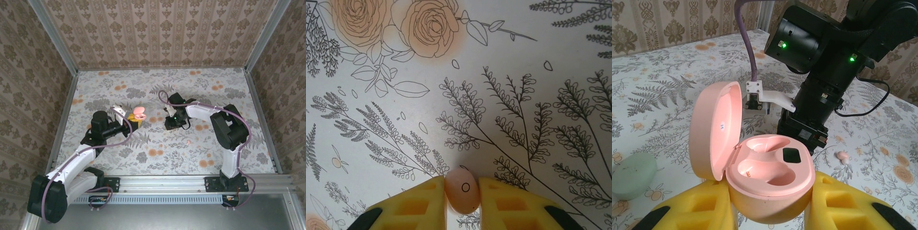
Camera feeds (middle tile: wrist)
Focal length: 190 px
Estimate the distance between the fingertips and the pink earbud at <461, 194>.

Approx. 9mm

